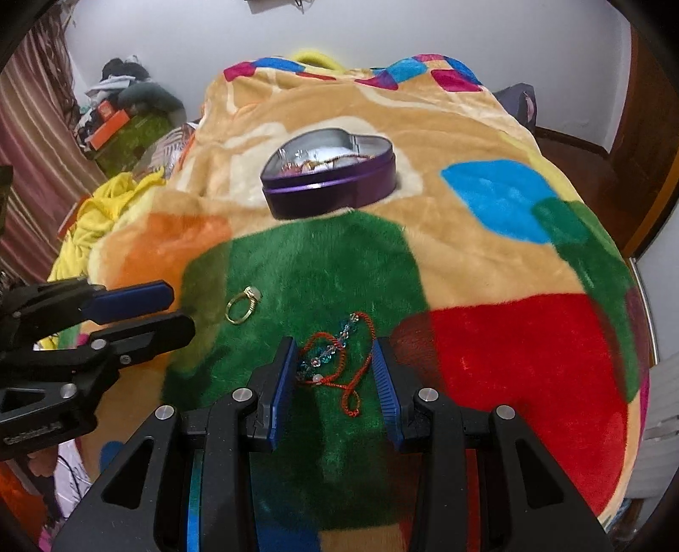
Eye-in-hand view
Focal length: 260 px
How far from the camera would you say point (405, 273) is? No need to be exact.
133mm
How far away from the viewer does point (406, 445) sit? No need to be exact.
64mm
closer one? point (224, 129) / point (463, 303)
point (463, 303)
Please identify which of point (319, 209) and point (200, 370) is nearest the camera.
point (200, 370)
Estimate depth: point (230, 293). No need to be exact.
157mm
what's the real distance point (200, 370) to point (224, 129)
No need to be exact.
530mm
